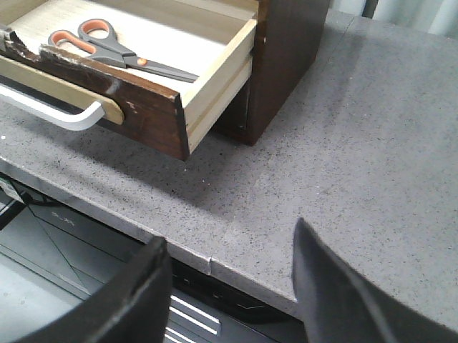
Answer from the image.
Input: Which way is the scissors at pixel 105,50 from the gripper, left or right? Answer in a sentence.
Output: To grasp the scissors at pixel 105,50, the jaws have to slide left.
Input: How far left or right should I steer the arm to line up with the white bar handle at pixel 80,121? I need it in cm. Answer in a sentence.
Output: The side offset from the fingertips to the white bar handle at pixel 80,121 works out to 12.9 cm to the left.
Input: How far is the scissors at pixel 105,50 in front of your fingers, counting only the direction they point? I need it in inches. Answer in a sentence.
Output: To be level with the scissors at pixel 105,50, the gripper must still advance 12.4 in.
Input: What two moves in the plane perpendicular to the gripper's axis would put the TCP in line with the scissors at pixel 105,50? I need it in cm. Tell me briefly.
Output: You'd move 14.1 cm to the left and 5.0 cm up.
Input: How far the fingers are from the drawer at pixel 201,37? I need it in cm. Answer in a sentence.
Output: Measured from the fingertips, the drawer at pixel 201,37 is 36.2 cm away.
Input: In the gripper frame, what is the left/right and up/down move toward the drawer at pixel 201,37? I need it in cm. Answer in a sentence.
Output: The gripper should go 3.6 cm to the left and 6.3 cm up.
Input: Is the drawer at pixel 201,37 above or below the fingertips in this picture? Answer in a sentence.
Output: In the picture, the drawer at pixel 201,37 is above the fingertips.
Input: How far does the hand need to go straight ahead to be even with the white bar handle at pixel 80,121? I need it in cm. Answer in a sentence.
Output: In the gripper's forward direction, the gap from the tips to the white bar handle at pixel 80,121 measures 19.7 cm.
